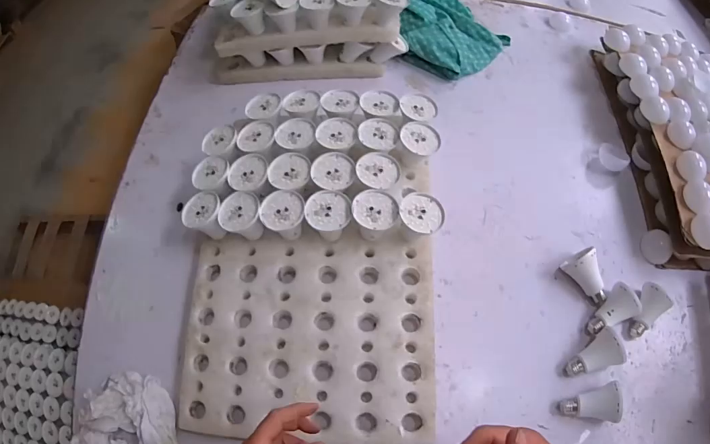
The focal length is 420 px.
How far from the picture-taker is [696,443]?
0.444 metres

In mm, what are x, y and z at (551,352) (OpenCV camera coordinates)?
(301, 198, 562)

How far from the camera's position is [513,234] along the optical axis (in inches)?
25.65

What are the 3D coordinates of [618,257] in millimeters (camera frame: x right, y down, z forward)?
(469, 53, 634)

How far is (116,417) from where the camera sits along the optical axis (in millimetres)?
482

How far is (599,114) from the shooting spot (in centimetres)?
78.4

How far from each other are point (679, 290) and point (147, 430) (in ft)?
3.049

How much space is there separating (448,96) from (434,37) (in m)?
0.138

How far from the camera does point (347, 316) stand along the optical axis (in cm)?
57.4

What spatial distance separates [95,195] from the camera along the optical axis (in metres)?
1.549

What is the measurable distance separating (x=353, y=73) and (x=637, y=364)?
76.0 cm

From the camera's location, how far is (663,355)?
0.534 metres

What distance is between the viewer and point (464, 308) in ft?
1.965

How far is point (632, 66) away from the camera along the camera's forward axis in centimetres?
70.6

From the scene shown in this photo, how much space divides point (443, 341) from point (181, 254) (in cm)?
45.8

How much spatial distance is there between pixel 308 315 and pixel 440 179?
32.2cm

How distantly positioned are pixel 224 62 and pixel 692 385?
1.125m

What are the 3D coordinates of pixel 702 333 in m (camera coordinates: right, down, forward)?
(0.634, 0.187, 0.541)
